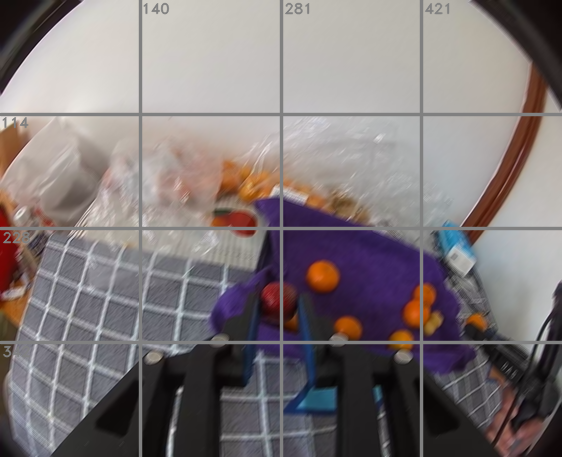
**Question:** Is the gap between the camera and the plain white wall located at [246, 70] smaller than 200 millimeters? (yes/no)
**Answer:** no

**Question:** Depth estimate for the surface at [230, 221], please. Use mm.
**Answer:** 310

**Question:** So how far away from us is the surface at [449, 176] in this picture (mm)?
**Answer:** 413

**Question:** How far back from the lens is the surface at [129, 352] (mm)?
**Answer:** 147

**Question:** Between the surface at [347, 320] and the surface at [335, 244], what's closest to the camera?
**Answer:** surface at [347, 320]

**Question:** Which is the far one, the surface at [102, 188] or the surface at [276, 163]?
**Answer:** surface at [276, 163]

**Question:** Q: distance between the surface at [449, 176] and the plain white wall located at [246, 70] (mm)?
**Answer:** 537

